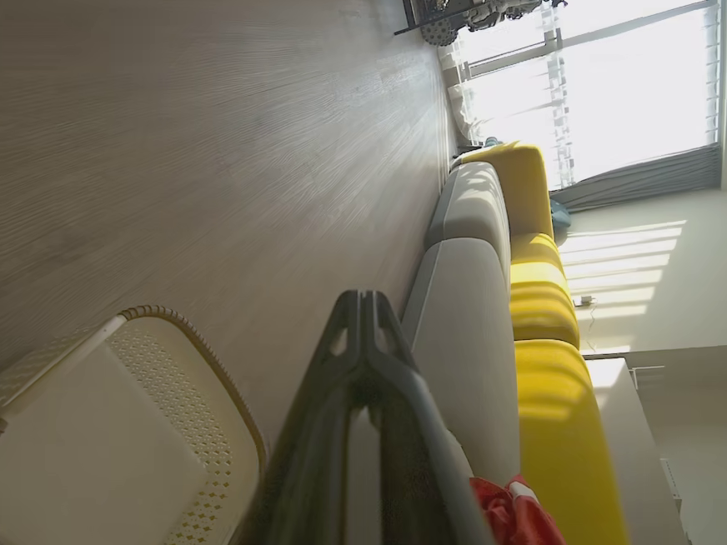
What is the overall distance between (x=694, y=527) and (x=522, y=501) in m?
1.743

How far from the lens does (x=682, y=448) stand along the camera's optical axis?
1.984m

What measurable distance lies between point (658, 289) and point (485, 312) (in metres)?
1.912

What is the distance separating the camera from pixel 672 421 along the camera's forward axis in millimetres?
2121

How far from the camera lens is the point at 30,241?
1.458 ft

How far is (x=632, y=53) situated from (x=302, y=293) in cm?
374.1

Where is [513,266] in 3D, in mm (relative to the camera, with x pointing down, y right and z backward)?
(-41, 961, -2590)

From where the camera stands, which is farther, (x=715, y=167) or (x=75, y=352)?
(x=715, y=167)

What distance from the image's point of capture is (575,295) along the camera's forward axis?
2722 mm

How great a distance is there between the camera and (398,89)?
6.625 ft

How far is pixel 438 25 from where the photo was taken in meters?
2.834

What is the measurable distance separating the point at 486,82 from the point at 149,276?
11.987 feet

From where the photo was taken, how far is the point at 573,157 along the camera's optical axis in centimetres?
365.1

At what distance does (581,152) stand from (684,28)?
3.917ft

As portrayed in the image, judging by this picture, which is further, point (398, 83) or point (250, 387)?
point (398, 83)

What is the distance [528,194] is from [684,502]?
77.19 inches

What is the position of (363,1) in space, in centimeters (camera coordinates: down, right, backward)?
(-117.8, -0.1, -169.6)

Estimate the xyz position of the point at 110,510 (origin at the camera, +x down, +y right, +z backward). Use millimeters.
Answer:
(255, -271, -441)

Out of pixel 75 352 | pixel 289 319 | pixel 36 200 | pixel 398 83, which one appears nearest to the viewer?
pixel 75 352

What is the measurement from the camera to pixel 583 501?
51.50 inches

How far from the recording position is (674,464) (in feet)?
6.319

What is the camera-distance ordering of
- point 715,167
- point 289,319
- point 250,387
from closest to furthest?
point 250,387, point 289,319, point 715,167

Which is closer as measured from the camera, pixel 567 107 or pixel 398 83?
pixel 398 83
